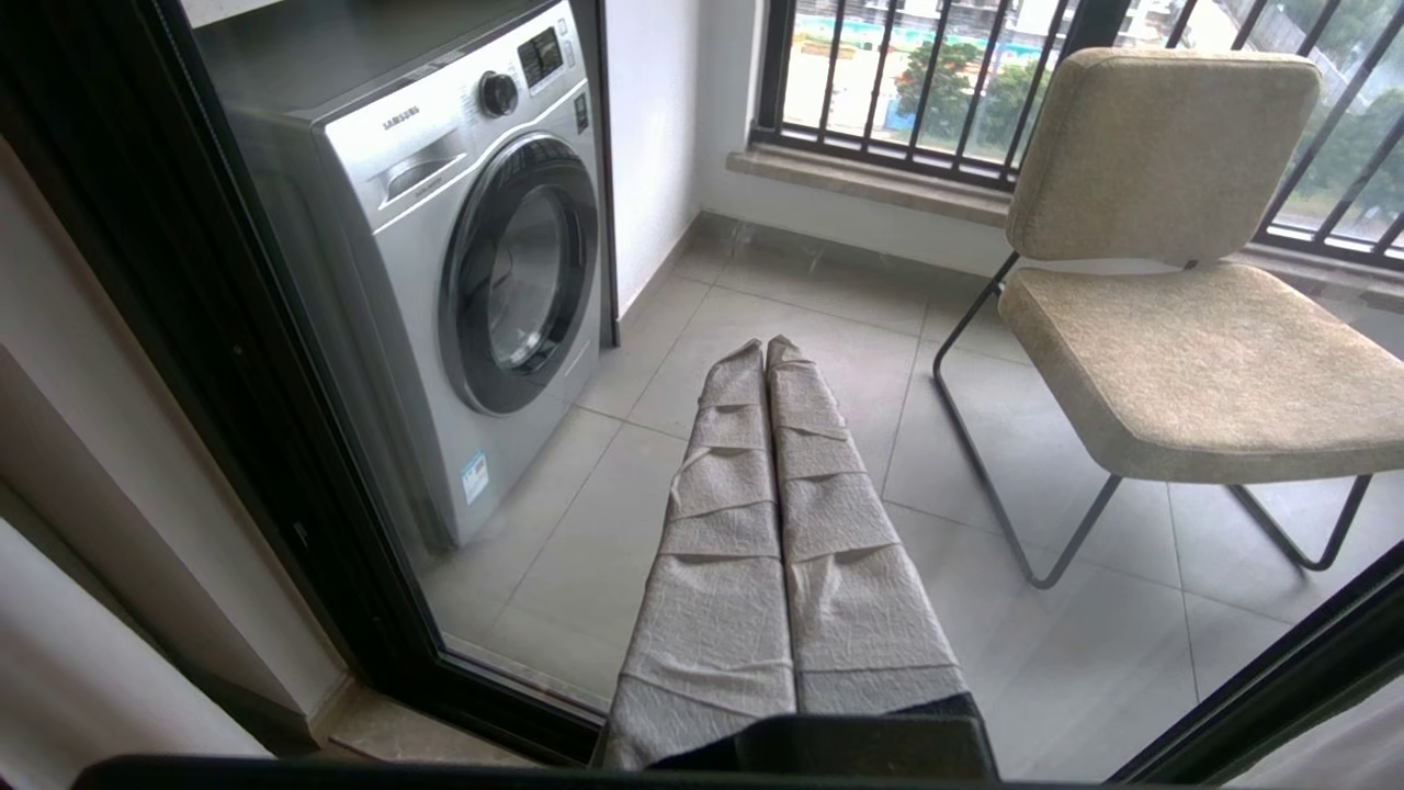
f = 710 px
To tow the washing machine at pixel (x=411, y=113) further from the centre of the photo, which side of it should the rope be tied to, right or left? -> left
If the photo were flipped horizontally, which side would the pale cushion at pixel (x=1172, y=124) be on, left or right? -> left
